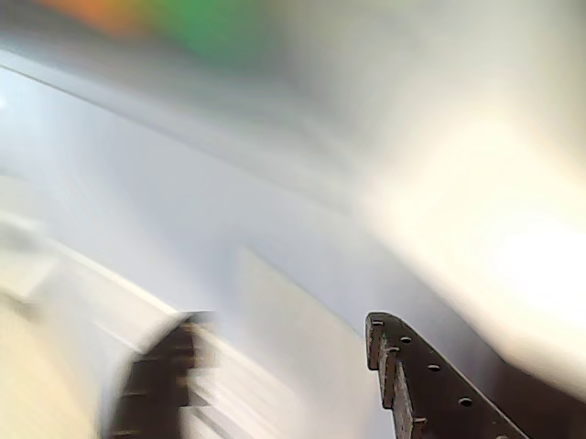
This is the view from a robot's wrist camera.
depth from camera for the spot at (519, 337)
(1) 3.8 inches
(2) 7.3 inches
2
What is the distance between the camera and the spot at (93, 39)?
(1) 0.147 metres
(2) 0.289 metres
2
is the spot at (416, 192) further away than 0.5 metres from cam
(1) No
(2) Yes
1
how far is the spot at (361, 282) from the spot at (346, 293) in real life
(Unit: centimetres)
0.8 centimetres
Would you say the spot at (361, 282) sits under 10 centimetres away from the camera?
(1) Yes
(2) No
2
